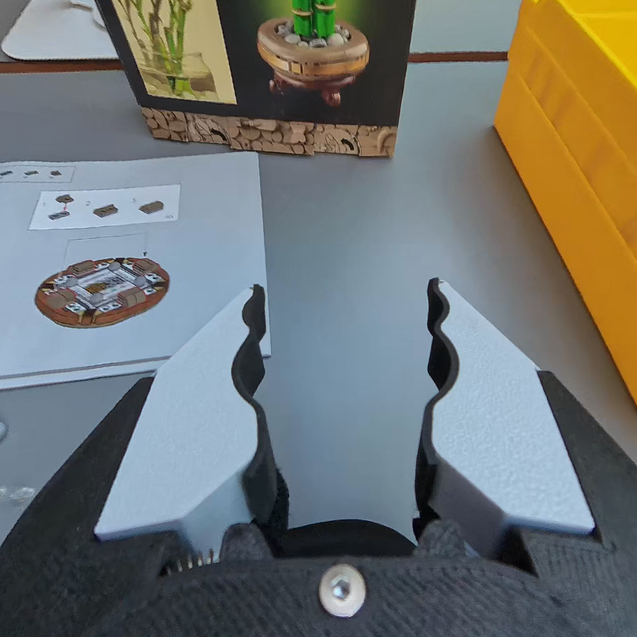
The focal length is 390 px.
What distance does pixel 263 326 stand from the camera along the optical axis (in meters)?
0.140

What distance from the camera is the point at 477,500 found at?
0.063 m

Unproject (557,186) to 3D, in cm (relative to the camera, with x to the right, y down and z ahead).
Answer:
(15.7, -8.6, 24.4)

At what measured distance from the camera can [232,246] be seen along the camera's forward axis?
0.857 ft

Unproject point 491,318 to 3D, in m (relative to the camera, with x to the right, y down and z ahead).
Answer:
(0.106, 0.000, 0.229)

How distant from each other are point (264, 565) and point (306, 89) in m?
0.284

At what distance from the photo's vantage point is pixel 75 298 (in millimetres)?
243

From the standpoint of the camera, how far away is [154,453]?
0.248 feet

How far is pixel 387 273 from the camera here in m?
0.247

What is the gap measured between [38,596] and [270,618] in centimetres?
3.3

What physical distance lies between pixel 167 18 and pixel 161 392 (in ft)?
0.844

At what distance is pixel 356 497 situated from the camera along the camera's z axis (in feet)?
0.598

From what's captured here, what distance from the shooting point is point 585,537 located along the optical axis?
5.7 cm

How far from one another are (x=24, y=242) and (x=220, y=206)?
4.84 inches

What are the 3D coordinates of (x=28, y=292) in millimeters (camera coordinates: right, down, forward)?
(-169, -15, 245)

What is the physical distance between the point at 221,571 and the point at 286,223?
0.240 metres

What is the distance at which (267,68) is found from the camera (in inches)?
10.18
